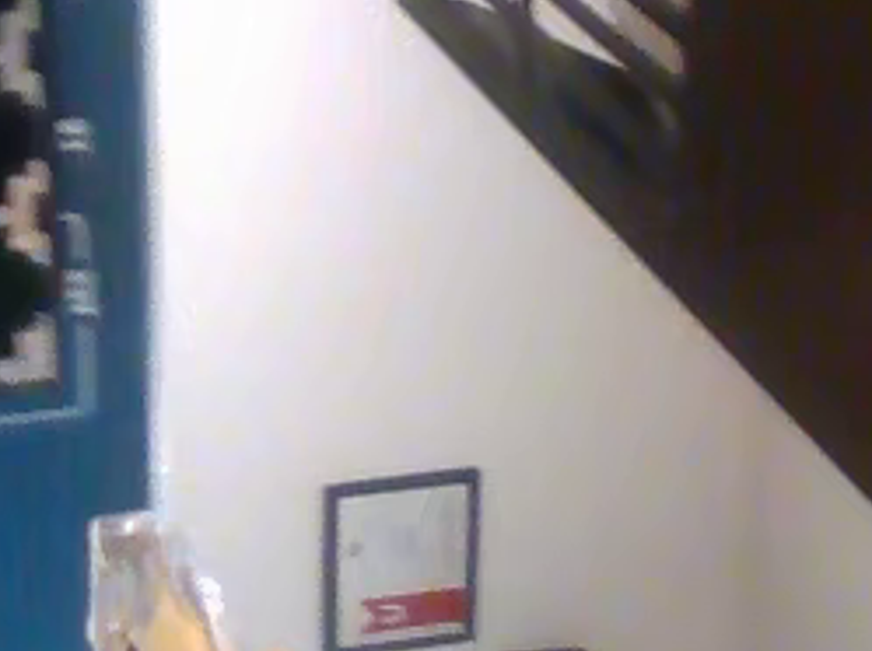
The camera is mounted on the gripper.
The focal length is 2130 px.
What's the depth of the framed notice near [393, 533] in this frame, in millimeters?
about 3917mm
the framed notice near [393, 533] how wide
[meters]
about 0.294m
